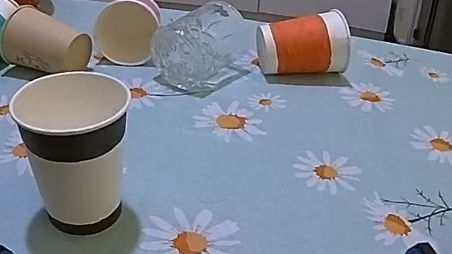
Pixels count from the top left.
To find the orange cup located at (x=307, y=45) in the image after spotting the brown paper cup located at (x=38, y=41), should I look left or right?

Right

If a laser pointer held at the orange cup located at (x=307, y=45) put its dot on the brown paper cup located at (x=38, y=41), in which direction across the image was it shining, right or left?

Left

